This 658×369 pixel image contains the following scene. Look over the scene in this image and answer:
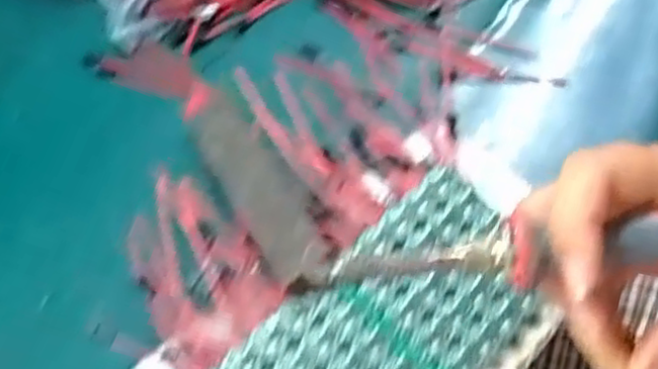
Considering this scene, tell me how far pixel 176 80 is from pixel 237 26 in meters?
0.065

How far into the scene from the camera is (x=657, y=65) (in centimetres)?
50.3

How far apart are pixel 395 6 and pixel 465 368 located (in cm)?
30.6

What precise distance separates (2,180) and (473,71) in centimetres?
34.6

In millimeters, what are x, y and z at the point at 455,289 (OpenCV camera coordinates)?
(77, 63, 436)

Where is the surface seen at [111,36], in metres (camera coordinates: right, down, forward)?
(-0.161, -0.116, 0.609)

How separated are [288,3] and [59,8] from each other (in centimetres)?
18.8

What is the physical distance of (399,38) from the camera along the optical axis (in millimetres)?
573

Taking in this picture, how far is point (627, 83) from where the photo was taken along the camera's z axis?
0.502m

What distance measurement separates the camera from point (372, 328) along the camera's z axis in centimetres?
43.4

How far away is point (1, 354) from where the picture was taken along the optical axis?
1.691 ft

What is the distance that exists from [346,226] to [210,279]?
0.086 m

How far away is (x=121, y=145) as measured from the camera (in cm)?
57.2

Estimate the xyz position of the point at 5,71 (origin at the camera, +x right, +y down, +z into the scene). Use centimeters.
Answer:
(-24.6, -9.3, 64.5)

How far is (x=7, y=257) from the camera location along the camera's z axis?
553mm

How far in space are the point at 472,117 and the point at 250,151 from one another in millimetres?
152

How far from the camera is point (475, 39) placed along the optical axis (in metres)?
0.555

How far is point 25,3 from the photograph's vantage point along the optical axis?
2.212ft
